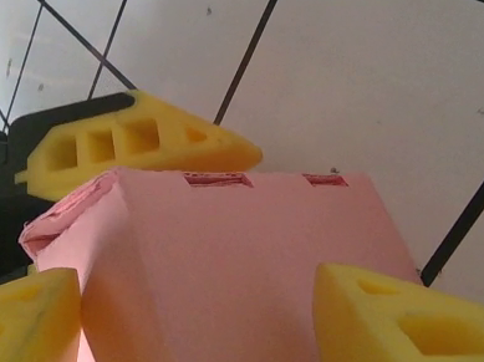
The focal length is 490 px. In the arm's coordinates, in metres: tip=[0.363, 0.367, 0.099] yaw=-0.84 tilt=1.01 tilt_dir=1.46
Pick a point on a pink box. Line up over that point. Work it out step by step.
Pink box: pixel (195, 264)
Spot straight below the gripper: (197, 292)
Gap right in the image: about 0.003 m
Gap up in the image: about 0.005 m
Image right, in the arm's axes = (cos(yaw), sin(yaw)) = (cos(-0.84), sin(-0.84)) = (0.667, -0.745)
Image up, in the arm's axes = (-sin(yaw), cos(yaw)) = (0.745, 0.667)
Move = gap right * image right + gap up * image up = 0.003 * (0.667, -0.745) + 0.005 * (0.745, 0.667) = (0.006, 0.001) m
New position = tip + move = (0.363, 0.367) + (0.006, 0.001) = (0.369, 0.368) m
Distance to move = sqrt(0.006^2 + 0.001^2) = 0.006 m
Lined up before the move (within 0.02 m)? 0.006 < 0.02, so yes
